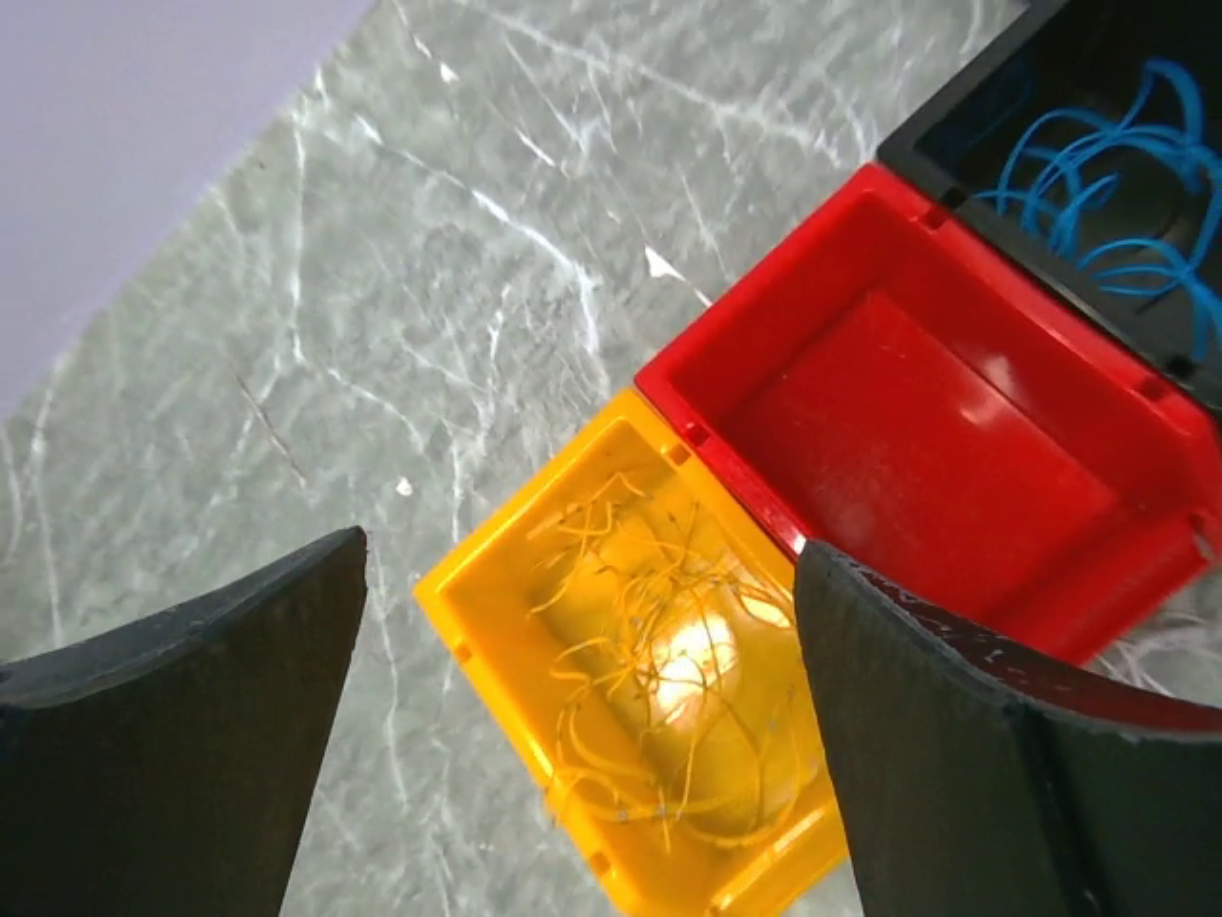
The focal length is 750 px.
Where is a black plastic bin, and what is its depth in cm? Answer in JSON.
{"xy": [1072, 52], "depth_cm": 28.6}
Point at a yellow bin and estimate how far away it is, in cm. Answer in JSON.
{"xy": [613, 612], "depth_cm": 34.4}
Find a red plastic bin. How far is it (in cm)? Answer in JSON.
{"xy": [888, 392], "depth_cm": 32.6}
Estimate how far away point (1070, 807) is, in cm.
6.0
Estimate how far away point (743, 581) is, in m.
0.330
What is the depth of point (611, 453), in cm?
29.2
